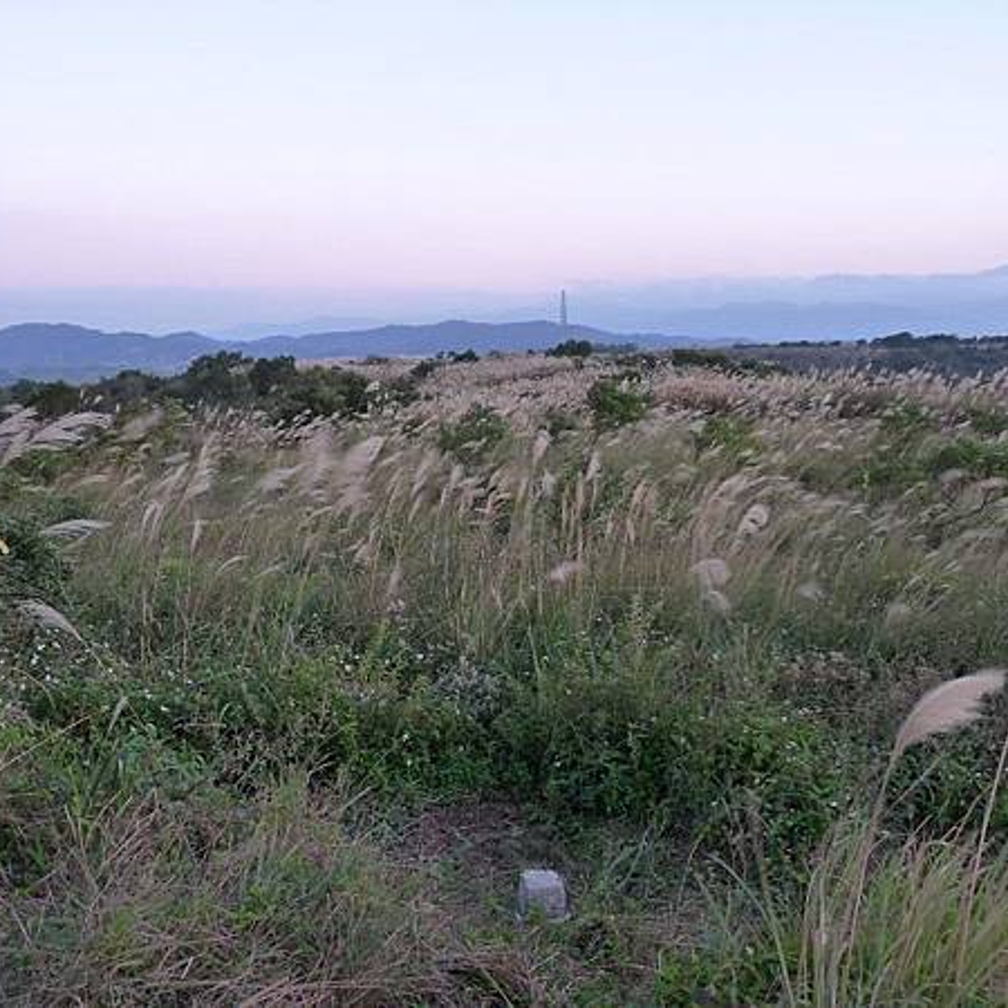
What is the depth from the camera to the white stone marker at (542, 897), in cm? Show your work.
Edges: (542, 868), (542, 918)
True size across the line of sight ≈ 15.0 cm
Size in the image = 918 - 868 = 50 px
Focal length ≈ 1060 px
Distance from the camera = focal length · true size / size in the image = 1060 · 15.0 / 50 = 318.0 cm
